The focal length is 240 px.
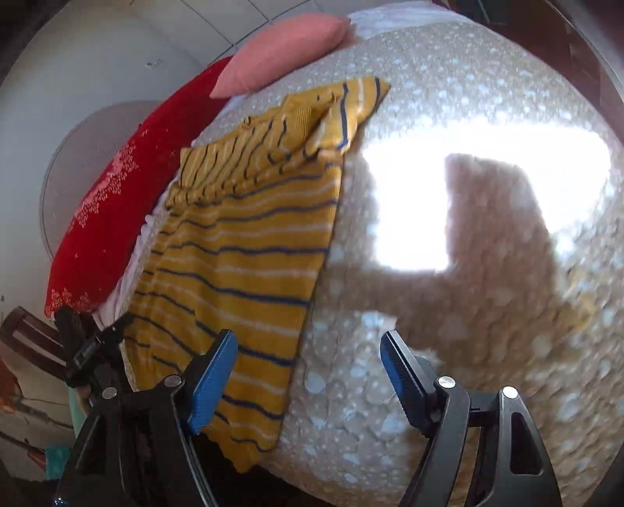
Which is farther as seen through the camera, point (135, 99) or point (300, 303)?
point (135, 99)

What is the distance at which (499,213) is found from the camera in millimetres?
120

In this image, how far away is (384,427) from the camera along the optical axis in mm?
116

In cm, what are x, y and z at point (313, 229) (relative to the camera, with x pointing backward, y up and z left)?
(-19.9, 3.3, -0.5)

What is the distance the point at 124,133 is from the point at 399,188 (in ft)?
6.078

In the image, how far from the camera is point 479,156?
139 mm

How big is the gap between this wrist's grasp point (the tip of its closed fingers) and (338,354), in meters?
0.037

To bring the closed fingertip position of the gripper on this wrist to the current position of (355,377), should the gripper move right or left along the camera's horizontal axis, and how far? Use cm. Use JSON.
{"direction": "right", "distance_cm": 2.9}

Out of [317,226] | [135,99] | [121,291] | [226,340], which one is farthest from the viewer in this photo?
[135,99]

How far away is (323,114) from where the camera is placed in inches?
9.89

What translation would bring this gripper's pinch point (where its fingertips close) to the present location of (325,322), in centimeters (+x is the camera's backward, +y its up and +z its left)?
(-3.7, -0.2, -1.2)

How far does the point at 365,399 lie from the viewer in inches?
5.11

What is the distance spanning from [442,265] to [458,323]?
3.8 cm

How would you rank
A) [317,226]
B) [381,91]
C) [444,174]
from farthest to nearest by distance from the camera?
[381,91] → [317,226] → [444,174]

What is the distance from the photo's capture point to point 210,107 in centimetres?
69.6

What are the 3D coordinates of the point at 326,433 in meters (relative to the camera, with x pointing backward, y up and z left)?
(-0.132, -0.110, -0.013)

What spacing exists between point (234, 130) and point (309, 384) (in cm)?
48.4

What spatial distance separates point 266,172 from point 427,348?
25.6 centimetres

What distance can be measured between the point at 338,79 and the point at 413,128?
0.762ft

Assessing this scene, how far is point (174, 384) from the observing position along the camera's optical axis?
0.067 metres

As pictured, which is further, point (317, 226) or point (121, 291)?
point (121, 291)

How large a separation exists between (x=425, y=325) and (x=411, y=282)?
0.096 ft

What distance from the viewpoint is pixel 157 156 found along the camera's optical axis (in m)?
0.559

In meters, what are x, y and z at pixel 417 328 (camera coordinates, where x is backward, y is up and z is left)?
(-0.129, -0.036, -0.066)

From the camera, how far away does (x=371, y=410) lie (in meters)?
0.124

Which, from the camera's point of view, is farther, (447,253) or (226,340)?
(447,253)

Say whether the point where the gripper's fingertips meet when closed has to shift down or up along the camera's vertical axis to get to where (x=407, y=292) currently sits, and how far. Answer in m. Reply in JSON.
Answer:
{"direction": "up", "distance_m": 0.021}
